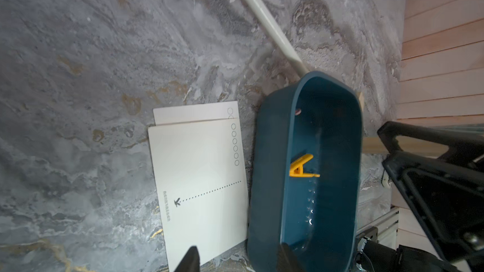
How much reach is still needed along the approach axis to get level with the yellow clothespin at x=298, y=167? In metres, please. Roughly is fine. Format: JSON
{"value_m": 0.17}
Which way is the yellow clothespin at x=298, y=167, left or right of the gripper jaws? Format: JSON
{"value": "right"}
